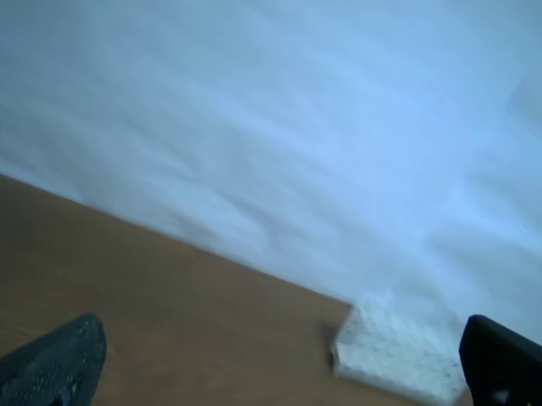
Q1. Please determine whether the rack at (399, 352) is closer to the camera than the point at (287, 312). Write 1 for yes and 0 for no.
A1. 1

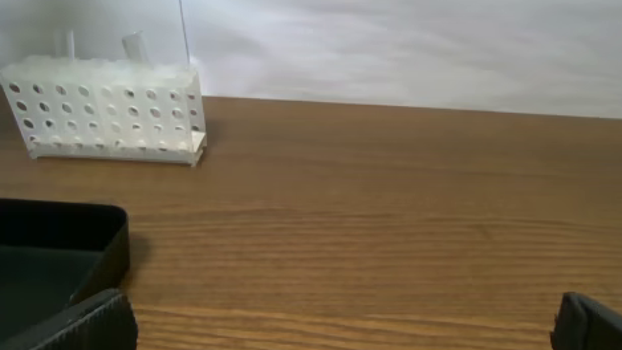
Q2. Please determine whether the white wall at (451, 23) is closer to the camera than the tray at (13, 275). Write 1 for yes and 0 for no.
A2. 0

